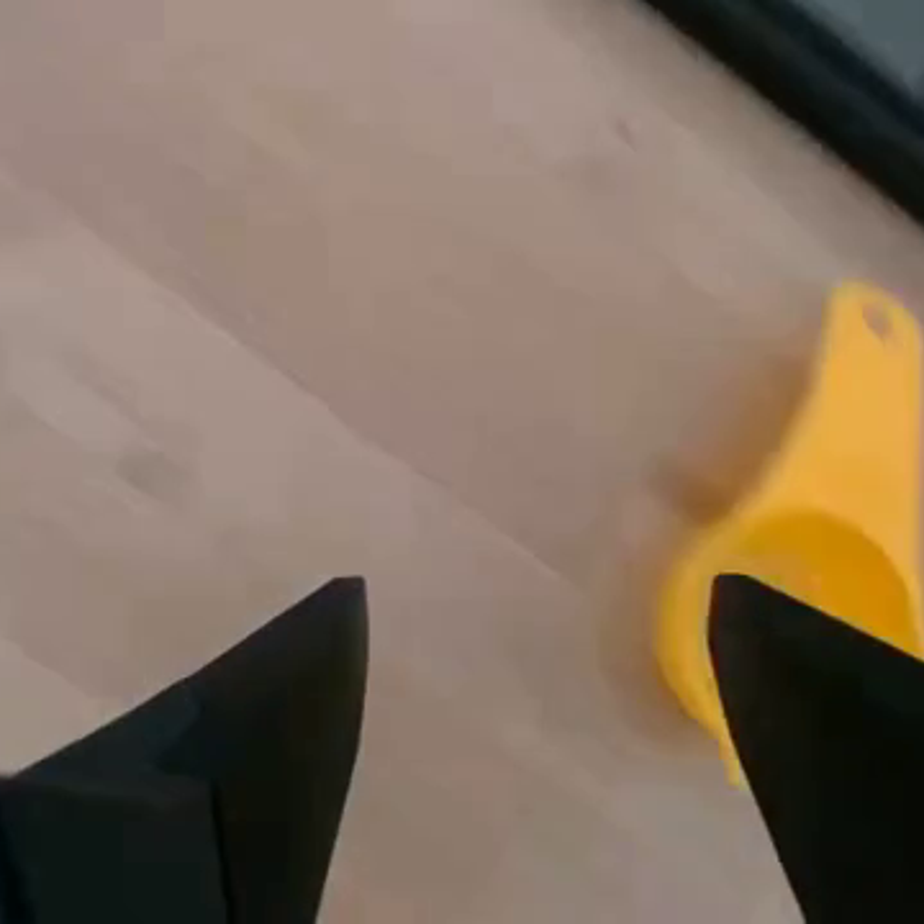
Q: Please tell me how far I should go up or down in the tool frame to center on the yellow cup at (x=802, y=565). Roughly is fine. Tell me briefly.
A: Shift 4 centimetres down.
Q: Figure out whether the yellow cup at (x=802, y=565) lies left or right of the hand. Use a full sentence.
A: Horizontally, the yellow cup at (x=802, y=565) is offset from the gripper to the right.
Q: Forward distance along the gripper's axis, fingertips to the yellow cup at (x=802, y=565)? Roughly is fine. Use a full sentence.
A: For the fingertips to be even with the yellow cup at (x=802, y=565), the arm must advance 9 centimetres.
